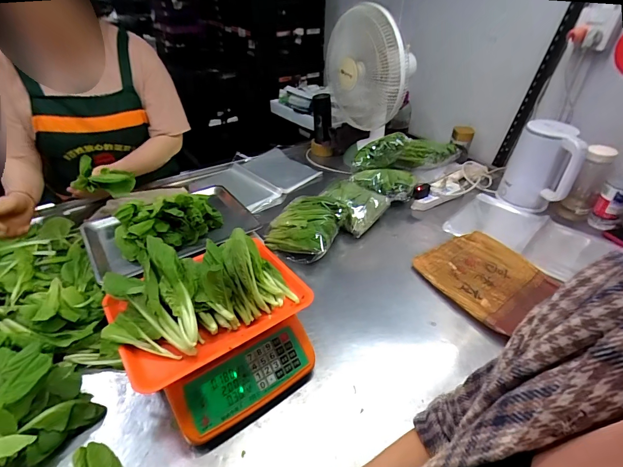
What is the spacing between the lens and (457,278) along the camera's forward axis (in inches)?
30.96

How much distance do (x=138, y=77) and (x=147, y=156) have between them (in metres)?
0.195

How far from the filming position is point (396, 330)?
68.3cm

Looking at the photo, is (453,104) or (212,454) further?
(453,104)

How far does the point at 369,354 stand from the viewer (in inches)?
25.27

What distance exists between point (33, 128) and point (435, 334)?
103.4 centimetres

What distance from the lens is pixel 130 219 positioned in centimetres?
67.3

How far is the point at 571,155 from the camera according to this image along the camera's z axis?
0.857 metres

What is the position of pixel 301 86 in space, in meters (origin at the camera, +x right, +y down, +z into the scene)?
(-0.047, -0.658, 1.540)

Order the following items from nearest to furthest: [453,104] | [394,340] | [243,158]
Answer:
[394,340] → [243,158] → [453,104]

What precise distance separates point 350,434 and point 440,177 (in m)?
0.871

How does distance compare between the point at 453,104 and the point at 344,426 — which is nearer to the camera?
the point at 344,426

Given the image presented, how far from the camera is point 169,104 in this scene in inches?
35.95

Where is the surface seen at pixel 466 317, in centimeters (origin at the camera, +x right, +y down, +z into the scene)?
(31.0, 16.8, 68.5)

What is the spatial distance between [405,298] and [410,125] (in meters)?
0.824

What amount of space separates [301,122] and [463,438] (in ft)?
4.416

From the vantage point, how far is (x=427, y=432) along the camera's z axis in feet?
1.237

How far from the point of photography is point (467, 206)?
1.049 meters

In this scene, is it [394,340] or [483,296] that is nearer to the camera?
[394,340]

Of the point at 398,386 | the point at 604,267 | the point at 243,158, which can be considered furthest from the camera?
the point at 243,158

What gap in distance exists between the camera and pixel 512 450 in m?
0.195

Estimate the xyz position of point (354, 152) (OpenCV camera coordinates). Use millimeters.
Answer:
(158, -299, 1263)

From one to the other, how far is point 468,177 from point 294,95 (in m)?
0.794
